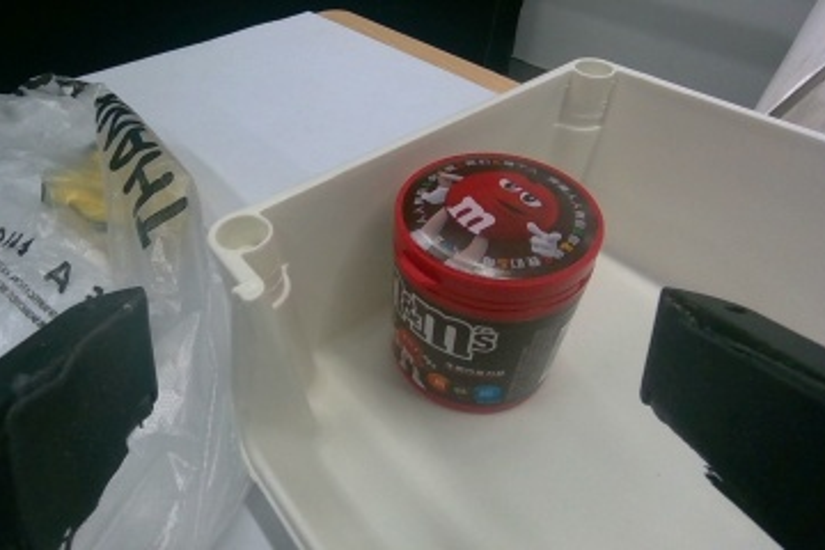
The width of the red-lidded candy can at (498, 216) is 6 cm.
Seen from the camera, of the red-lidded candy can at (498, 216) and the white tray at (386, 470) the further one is the white tray.
